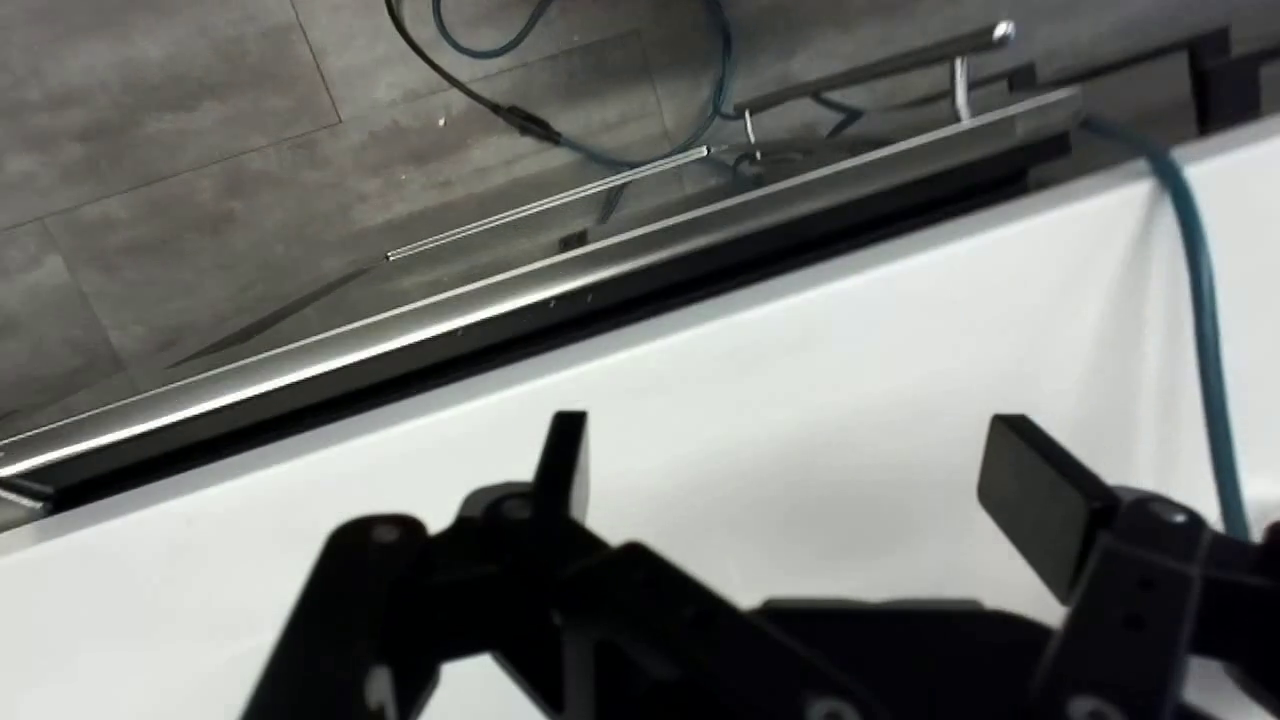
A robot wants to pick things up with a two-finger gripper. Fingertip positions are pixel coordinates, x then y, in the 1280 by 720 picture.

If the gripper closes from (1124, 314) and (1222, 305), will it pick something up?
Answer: Yes

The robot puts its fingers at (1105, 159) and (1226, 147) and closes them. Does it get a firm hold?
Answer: No

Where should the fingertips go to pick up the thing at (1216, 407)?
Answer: [[1122, 322], [1225, 309]]

